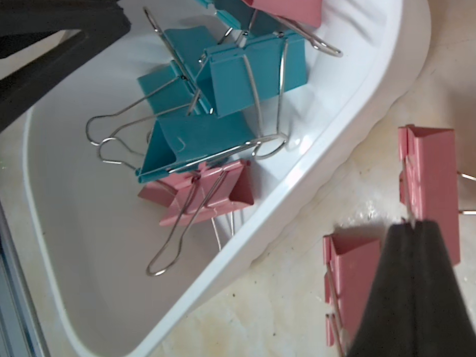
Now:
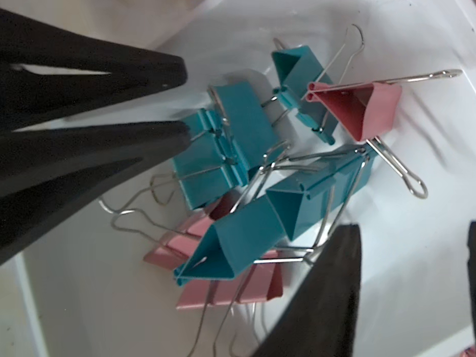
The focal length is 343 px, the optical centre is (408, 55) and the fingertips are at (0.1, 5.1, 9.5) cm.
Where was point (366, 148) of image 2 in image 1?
[285, 33]
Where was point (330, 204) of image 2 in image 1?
[256, 88]
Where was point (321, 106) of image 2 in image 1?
out of view
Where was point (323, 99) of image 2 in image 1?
out of view
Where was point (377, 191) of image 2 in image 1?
[317, 86]
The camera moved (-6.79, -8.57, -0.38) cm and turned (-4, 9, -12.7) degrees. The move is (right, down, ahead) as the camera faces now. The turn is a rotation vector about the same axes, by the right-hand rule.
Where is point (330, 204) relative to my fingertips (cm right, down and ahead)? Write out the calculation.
Same point in image 1: (256, 88)
Lens distortion: small
Without the rotation = (256, 88) rotated by (4, -9, 12.7) degrees = (185, 22)
Shift in y = 22 - 204 = -182 px
Pixels from centre = 22 - 55 = -33 px
Depth = (focal length · move down - pixels from centre · move ahead) / shift = (343 · (-8.57) - (-33) · (-0.38)) / (-182) = (-2939.51 - 12.54) / (-182) = -2952.05 / (-182) = 16.2 cm
Right of the camera ≈ -3.7 cm
Down from the camera ≈ 6.6 cm
From the fingertips = (right, down, depth) - fingertips = (-3.7, 6.6, 16.2) - (0.1, 5.1, 9.5) = (-3.8, 1.5, 6.7) cm
If I closed now, would that point be between the fingertips? no
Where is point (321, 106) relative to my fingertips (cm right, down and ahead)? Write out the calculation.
Same point in image 1: out of view, so can't triangulate
Depth by eye ≈ 17.6 cm
Right of the camera ≈ -4.5 cm
Down from the camera ≈ 2.4 cm
From the fingertips = (right, down, depth) - fingertips = (-4.5, 2.4, 17.6) - (0.1, 5.1, 9.5) = (-4.6, -2.7, 8.1) cm
If I closed now, would that point be between the fingertips? no
